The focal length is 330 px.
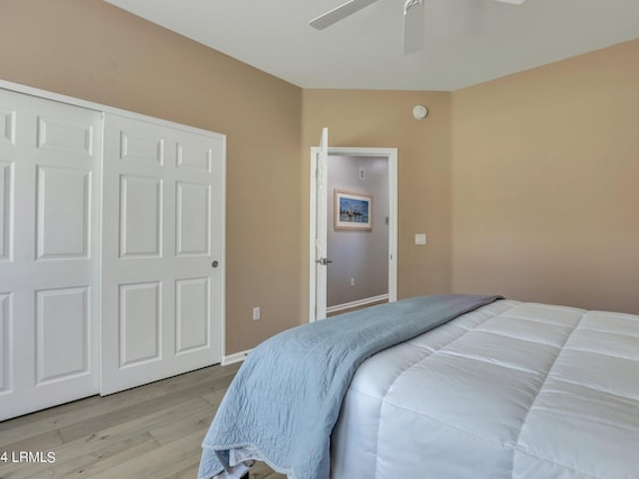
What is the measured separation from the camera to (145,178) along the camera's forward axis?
94.3 inches

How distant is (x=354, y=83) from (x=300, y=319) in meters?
2.40

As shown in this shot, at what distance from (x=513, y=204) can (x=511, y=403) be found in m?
2.68

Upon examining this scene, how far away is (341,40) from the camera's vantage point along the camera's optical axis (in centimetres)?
254

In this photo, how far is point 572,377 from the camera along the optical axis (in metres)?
0.93

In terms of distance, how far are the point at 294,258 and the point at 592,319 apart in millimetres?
2376

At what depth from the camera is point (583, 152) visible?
2.68 meters

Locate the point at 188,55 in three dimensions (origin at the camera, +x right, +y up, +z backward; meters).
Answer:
(-1.02, 1.43, -2.59)

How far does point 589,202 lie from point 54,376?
13.3 feet

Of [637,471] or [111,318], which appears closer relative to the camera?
[637,471]

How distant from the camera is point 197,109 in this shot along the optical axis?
8.73ft

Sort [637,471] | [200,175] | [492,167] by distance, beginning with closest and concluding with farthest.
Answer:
1. [637,471]
2. [200,175]
3. [492,167]

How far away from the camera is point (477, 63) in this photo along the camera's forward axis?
2.83 m

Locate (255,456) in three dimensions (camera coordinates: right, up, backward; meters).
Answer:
(-0.22, -0.76, -1.16)

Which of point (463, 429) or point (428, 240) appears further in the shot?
point (428, 240)

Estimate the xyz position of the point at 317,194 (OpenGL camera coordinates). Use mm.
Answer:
(-19, 427, -3149)

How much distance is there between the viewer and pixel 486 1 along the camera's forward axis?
2083mm

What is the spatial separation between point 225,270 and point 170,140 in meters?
1.10

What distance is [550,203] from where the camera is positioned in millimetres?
2830

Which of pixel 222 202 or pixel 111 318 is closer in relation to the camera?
pixel 111 318

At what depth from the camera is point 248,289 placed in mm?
2991

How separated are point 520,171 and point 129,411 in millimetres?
3556

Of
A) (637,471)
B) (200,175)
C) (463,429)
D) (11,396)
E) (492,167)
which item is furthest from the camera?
(492,167)
